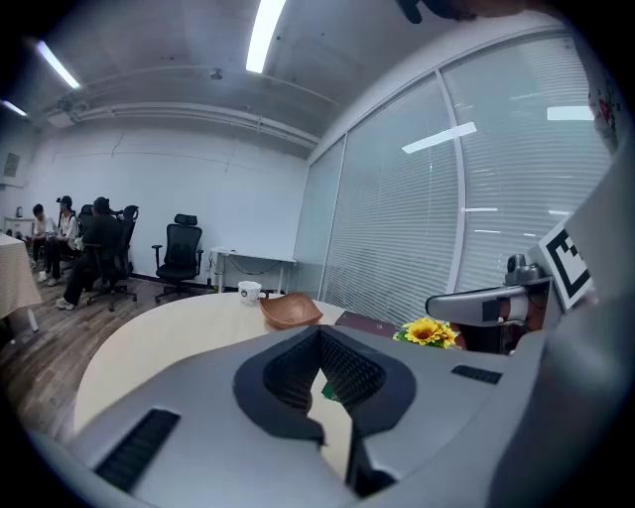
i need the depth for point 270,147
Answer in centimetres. Approximately 236.5 centimetres.
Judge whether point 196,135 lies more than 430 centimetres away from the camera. No.
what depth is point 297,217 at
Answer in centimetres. Somewhere near 255.0 centimetres.
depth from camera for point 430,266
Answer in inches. 25.1 inches, roughly.
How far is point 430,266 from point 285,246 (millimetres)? roughly 2177 millimetres
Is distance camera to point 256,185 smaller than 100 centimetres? No.
